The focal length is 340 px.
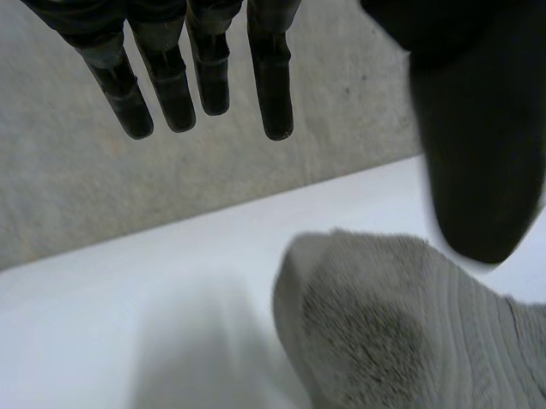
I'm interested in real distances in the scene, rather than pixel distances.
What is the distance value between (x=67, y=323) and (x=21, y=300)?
0.122 m

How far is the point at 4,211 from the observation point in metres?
0.498

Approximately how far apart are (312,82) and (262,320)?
444mm

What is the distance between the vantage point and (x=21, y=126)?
47.8 centimetres

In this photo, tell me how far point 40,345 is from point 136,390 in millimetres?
130

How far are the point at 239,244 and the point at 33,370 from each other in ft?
0.756

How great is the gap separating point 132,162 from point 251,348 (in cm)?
39.6

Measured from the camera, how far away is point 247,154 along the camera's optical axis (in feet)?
1.907

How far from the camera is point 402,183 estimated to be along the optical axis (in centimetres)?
53.1

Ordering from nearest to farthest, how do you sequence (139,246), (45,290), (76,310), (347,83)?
(76,310), (45,290), (139,246), (347,83)

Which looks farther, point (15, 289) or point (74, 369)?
point (15, 289)

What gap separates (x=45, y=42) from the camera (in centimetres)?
46.3

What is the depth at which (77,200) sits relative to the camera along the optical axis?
0.522m

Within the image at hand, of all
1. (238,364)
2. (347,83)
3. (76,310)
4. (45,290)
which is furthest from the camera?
(347,83)

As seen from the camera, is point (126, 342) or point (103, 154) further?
point (103, 154)

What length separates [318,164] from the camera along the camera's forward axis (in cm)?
62.4

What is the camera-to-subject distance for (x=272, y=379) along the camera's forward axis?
0.213 metres

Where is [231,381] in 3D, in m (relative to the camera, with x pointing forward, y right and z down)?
(0.214, -0.027, 0.114)

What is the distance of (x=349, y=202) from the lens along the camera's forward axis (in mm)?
493

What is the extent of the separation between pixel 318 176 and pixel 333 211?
6.80 inches

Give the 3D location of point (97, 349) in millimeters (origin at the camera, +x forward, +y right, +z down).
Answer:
(268, -141, 117)

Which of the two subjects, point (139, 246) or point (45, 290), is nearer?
point (45, 290)

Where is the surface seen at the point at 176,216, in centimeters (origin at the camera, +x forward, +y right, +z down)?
(57.2, -16.4, 2.0)
